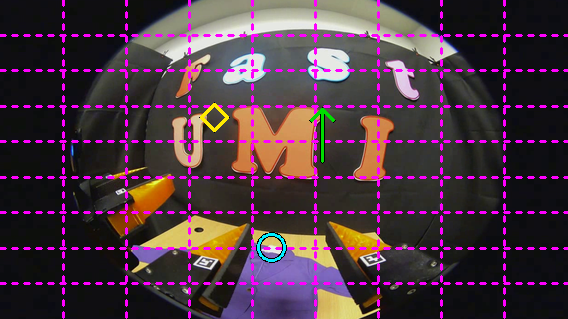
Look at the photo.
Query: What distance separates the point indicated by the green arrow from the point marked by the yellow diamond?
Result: 446 millimeters
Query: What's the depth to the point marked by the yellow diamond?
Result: 570 millimeters
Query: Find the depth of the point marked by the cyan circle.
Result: 541 millimeters
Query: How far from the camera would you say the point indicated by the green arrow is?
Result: 497 millimeters
